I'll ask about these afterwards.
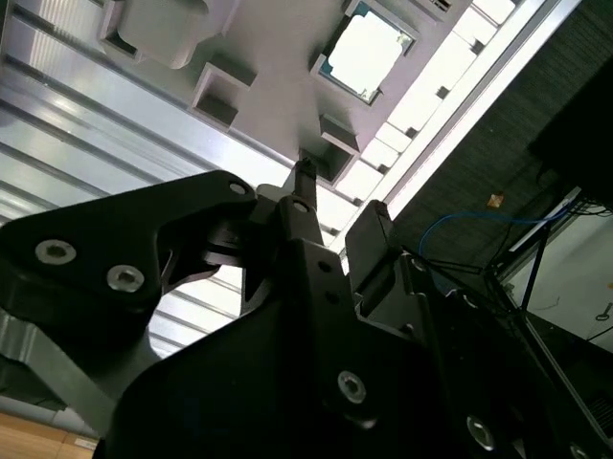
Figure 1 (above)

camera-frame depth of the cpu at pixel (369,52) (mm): 270
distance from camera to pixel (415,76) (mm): 291
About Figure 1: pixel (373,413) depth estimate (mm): 63
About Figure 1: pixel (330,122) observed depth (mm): 306
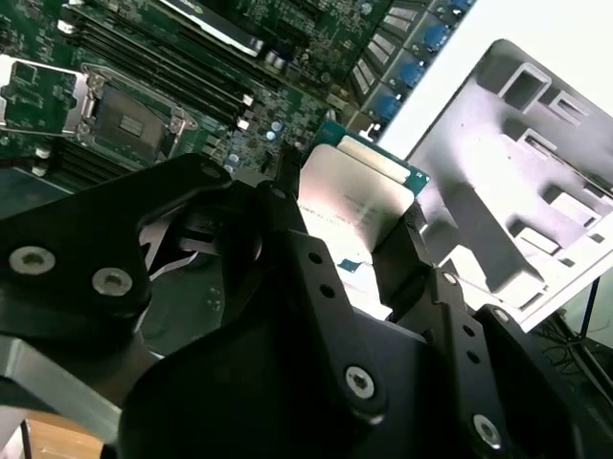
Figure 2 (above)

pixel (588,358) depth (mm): 1183
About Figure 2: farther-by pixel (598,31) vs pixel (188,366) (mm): 240
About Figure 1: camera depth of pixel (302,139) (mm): 320
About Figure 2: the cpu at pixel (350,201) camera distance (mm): 144
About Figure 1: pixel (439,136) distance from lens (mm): 323
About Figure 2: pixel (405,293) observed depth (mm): 127
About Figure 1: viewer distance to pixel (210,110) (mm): 280
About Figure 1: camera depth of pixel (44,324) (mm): 65
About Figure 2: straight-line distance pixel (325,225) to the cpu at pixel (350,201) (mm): 14
